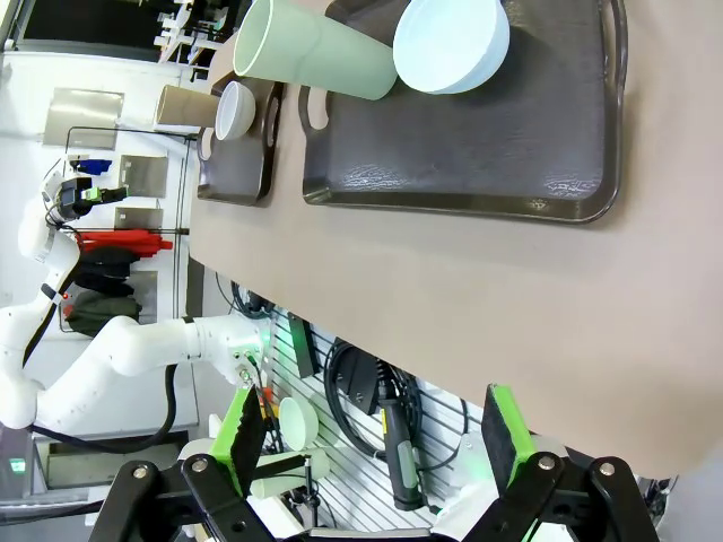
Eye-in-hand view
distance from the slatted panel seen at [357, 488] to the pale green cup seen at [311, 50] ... 72.4 centimetres
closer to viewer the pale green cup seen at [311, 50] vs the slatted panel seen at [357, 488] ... the pale green cup
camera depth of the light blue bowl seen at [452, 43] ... 29.9 centimetres
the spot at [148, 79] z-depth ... 340.8 centimetres
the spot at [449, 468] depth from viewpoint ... 55.3 centimetres
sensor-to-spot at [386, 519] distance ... 65.4 centimetres
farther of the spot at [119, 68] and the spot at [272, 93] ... the spot at [119, 68]
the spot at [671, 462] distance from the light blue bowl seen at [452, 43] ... 36.4 centimetres
